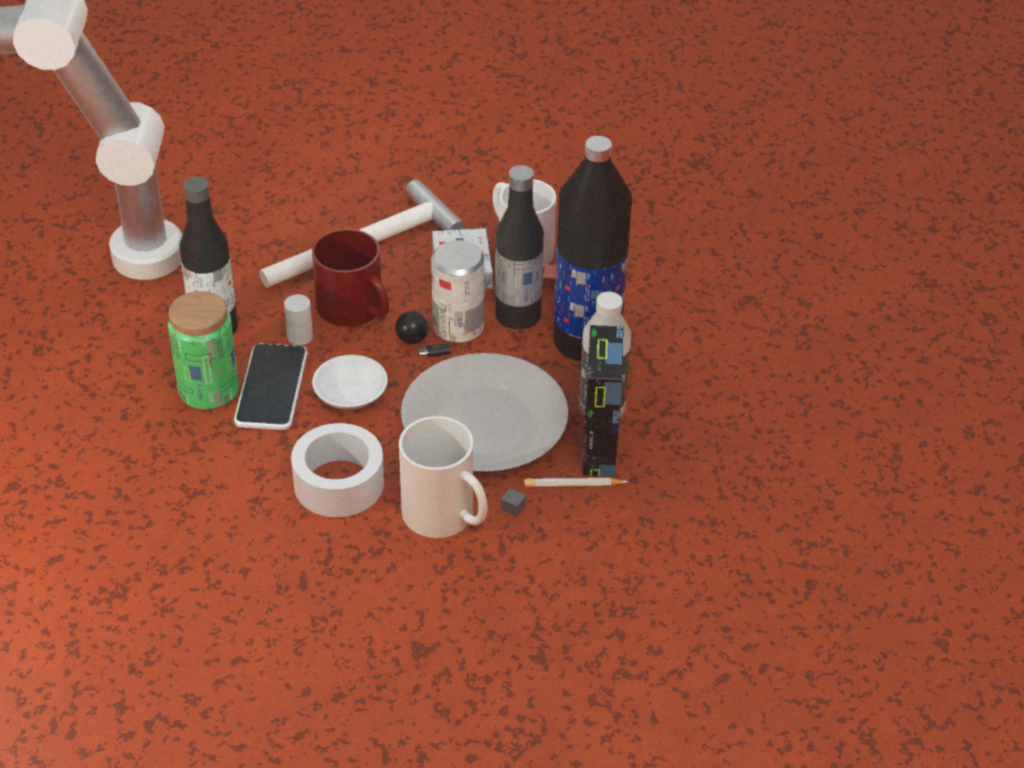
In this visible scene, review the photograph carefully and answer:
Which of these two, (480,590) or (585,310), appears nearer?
(480,590)

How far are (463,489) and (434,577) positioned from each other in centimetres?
10.5

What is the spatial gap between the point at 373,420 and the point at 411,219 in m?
0.366

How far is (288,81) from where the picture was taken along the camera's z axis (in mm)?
2793

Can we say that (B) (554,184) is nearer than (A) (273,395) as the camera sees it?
No

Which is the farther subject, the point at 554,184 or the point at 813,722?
the point at 554,184

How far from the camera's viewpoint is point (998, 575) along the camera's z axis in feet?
6.953

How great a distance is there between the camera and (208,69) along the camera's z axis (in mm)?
2812

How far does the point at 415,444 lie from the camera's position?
2.143 m

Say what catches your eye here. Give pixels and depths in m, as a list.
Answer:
- bottle (589, 244): 2.228 m
- phone (271, 386): 2.312 m

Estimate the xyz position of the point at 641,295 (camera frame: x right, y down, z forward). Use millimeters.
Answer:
(171, -117, 2456)

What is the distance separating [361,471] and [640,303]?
0.494 metres

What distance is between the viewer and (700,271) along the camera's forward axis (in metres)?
2.493

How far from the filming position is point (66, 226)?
2.542m

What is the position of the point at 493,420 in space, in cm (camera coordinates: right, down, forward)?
(-2.3, 4.5, 228.0)

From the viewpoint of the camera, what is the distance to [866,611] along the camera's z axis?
207.9 centimetres

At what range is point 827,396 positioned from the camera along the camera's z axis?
232.5 centimetres

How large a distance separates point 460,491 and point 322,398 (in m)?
0.261
